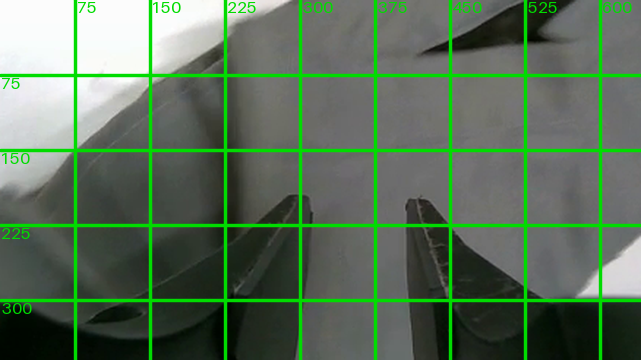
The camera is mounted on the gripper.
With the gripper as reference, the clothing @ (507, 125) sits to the right.
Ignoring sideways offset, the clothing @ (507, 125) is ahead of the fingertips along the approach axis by 12.8 cm.
